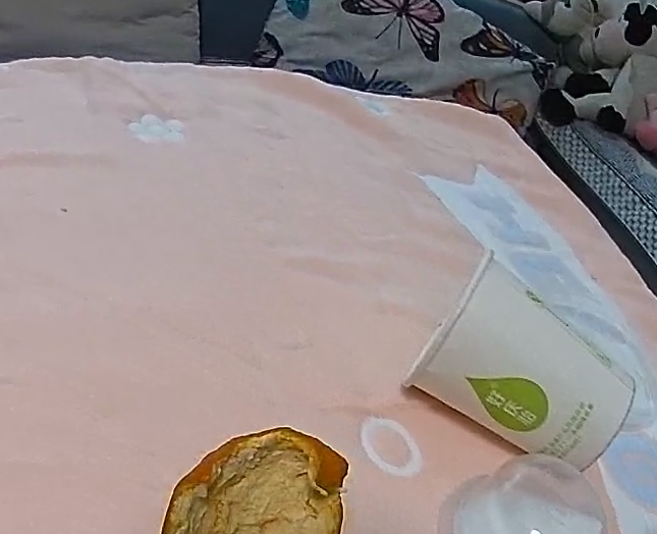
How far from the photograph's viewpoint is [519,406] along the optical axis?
0.751ft

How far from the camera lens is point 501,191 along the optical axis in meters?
0.48

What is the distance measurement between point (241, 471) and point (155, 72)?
44.7cm

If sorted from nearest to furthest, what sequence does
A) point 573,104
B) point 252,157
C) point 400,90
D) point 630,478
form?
point 630,478 < point 252,157 < point 400,90 < point 573,104

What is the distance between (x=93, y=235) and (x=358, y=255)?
13.9cm

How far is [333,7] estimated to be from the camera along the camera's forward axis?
1.13 m

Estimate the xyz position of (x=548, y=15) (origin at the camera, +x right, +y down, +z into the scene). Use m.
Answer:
(0.522, -0.615, 1.342)

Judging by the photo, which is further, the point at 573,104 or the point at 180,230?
the point at 573,104

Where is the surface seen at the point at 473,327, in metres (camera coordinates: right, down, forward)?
(0.054, 0.021, 0.229)

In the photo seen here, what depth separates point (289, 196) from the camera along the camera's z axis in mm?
376

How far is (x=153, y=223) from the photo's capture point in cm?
31.9

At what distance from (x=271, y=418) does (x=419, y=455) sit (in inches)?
2.40

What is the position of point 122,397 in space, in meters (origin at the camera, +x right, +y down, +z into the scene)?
(-0.077, 0.048, 0.223)

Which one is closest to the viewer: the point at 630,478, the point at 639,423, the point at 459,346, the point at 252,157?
the point at 459,346

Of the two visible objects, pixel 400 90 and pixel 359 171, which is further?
pixel 400 90

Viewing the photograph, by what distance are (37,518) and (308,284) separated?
0.571 ft

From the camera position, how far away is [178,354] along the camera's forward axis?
0.25 metres

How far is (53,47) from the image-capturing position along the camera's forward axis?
0.97 metres

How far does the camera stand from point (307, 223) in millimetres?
357

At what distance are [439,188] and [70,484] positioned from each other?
33.5 centimetres

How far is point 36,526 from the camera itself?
0.17 meters

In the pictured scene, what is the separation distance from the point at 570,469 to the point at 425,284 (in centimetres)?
13.6

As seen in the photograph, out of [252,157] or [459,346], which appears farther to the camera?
[252,157]
